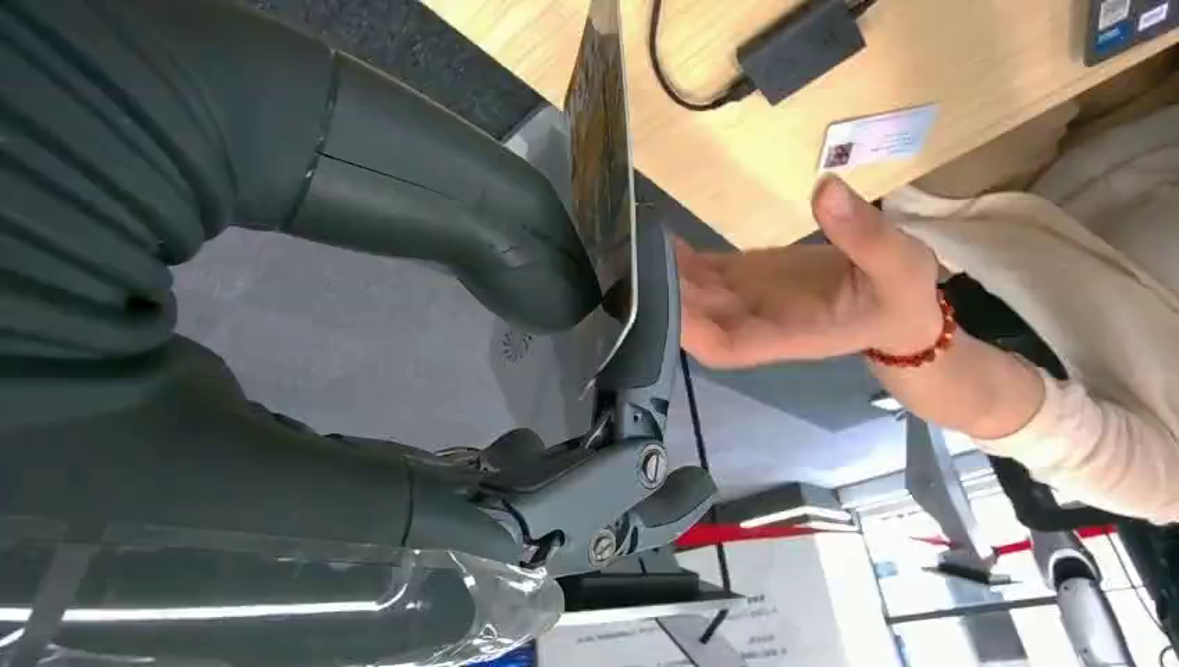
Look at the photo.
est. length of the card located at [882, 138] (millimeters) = 89
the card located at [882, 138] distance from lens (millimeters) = 492
